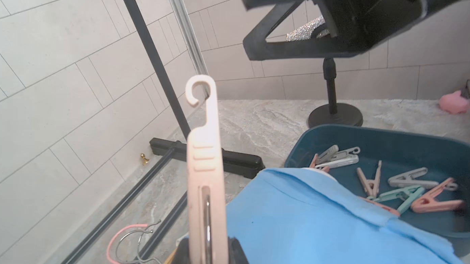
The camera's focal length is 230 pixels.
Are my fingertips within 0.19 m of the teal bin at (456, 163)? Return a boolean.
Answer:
False
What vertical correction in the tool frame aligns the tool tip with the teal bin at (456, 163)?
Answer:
Down 0.118 m
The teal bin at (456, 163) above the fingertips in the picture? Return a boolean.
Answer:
True
